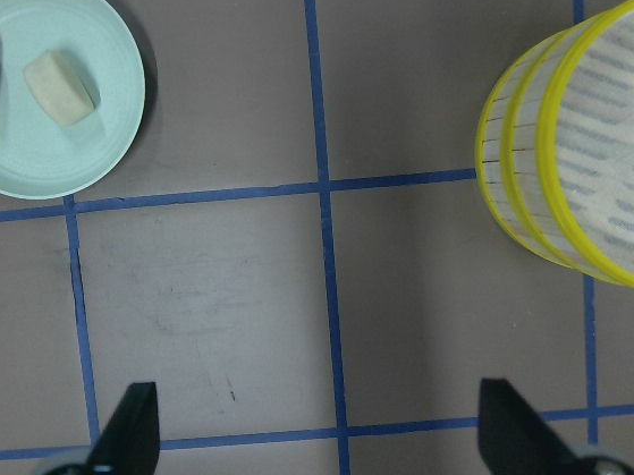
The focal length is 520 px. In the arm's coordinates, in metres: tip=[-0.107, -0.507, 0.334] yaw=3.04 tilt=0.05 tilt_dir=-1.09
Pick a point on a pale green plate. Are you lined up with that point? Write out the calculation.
Pale green plate: at (7, 145)
Where the gripper would land: (297, 243)
Offset right in the picture ≈ -0.270 m
Offset up in the picture ≈ 0.095 m
Picture right, in the arm's axes = (cos(yaw), sin(yaw)) = (cos(3.04), sin(3.04)) = (-0.995, 0.101)
Picture up, in the arm's axes = (-sin(yaw), cos(yaw)) = (-0.101, -0.995)
Move = offset right × picture right + offset up × picture up = -0.270 × (-0.995, 0.101) + 0.095 × (-0.101, -0.995) = (0.259, -0.122) m
New position = tip + move = (-0.107, -0.507) + (0.259, -0.122) = (0.152, -0.629) m
Length of the move = √(0.259² + (-0.122)²) = 0.286 m
Lined up (within 0.02 m)? 0.286 ≥ 0.02, so no
